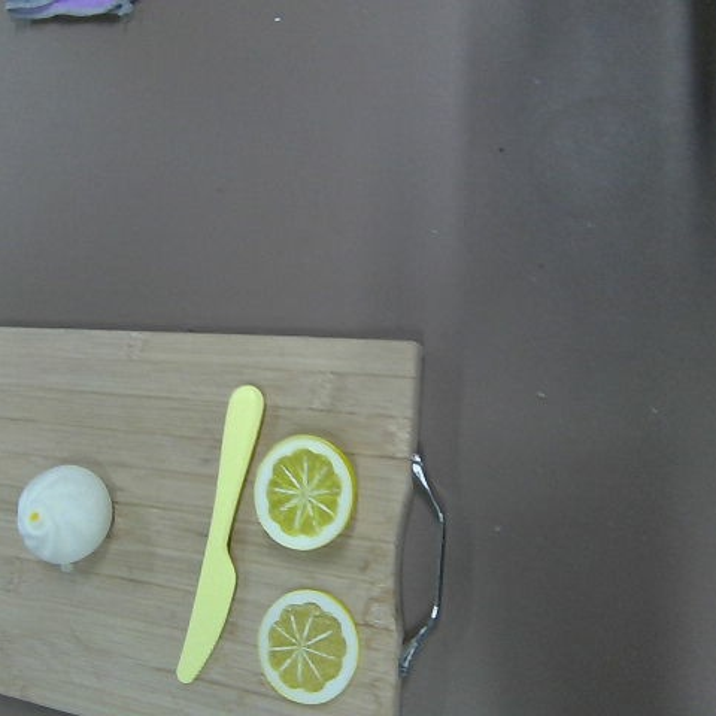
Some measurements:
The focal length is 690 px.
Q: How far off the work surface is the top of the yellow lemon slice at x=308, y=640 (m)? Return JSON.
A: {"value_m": 0.021}
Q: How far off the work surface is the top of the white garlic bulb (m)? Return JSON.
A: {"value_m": 0.052}
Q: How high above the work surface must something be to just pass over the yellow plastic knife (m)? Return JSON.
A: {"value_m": 0.023}
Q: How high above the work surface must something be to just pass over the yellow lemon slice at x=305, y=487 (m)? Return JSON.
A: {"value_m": 0.032}
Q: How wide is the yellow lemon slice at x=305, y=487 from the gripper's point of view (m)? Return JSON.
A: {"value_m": 0.057}
